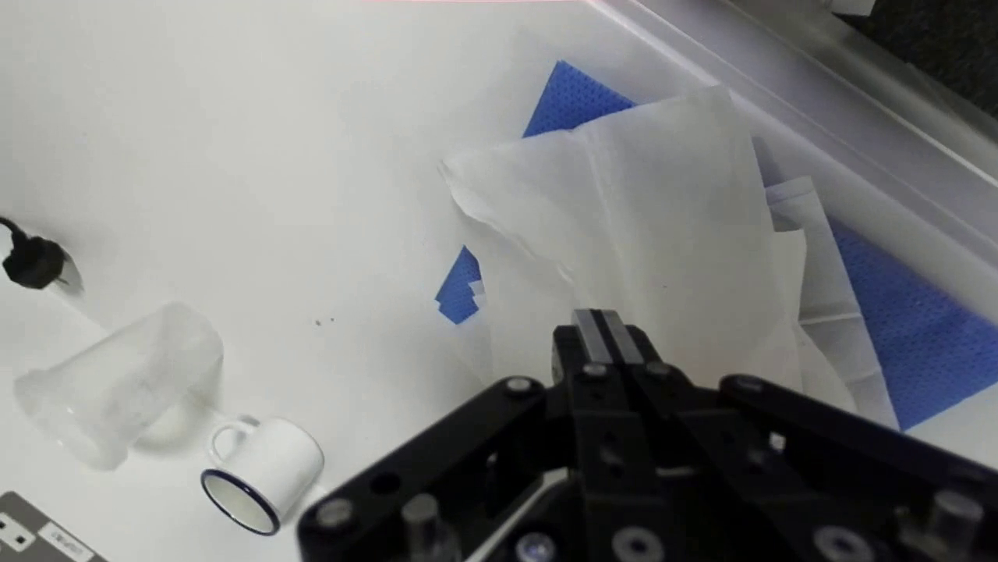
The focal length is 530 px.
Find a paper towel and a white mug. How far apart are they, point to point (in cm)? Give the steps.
Paper towel: at (670, 195), depth ≈ 25.6 cm
White mug: at (269, 468), depth ≈ 51.3 cm
Offset across the image ≈ 37.2 cm
Depth offset = 51.3 - 25.6 = 25.7 cm
Straight-line distance = √(offset across the image² + depth offset²) = √(37.2² + 25.7²) = 45.2 cm
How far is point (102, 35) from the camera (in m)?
0.362
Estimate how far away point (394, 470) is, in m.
0.094
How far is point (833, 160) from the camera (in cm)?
23.1
